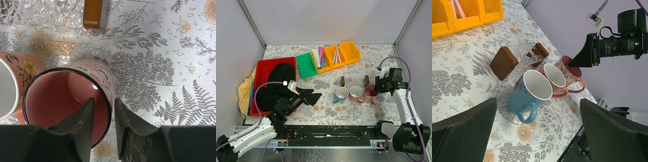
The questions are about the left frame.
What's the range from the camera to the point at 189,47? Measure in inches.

roughly 9.2 in

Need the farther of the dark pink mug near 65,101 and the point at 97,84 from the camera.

the dark pink mug near 65,101

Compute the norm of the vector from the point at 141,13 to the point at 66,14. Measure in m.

roughly 0.118 m

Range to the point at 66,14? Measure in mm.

roughly 234 mm

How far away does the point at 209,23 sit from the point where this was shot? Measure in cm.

roughly 22.3 cm

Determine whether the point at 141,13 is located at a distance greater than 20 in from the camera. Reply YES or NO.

NO

